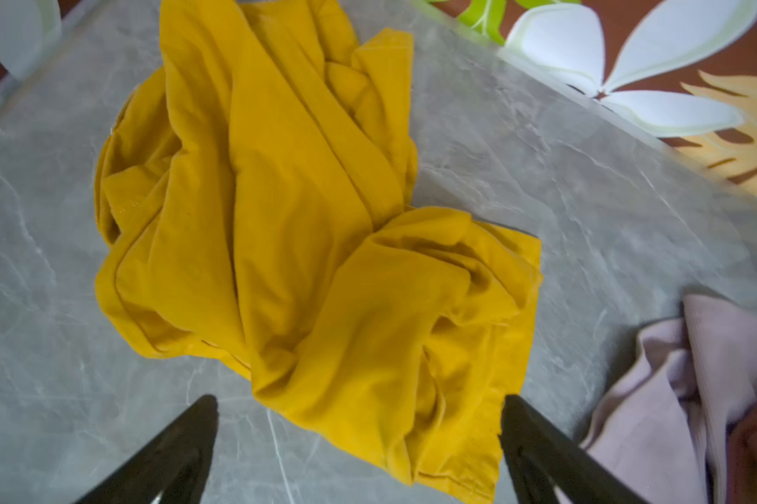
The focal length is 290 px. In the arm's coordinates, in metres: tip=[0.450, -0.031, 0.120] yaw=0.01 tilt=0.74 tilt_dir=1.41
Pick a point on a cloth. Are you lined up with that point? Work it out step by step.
Cloth: pixel (276, 266)
Where the gripper would land if lowered straight down: (341, 389)
Gap right in the image ≈ -0.036 m
Gap up in the image ≈ 0.060 m
Image right, in the arm's axes = (cos(yaw), sin(yaw)) = (cos(0.01), sin(0.01)) = (1.000, 0.010)
Image up, in the arm's axes = (-sin(yaw), cos(yaw)) = (-0.010, 1.000)
Move = gap right × image right + gap up × image up = -0.036 × (1.000, 0.010) + 0.060 × (-0.010, 1.000) = (-0.037, 0.060) m
New position = tip + move = (0.450, -0.031) + (-0.037, 0.060) = (0.413, 0.029) m
Length of the move = √((-0.037)² + 0.060²) = 0.070 m
Lined up (within 0.02 m)? 0.070 ≥ 0.02, so no
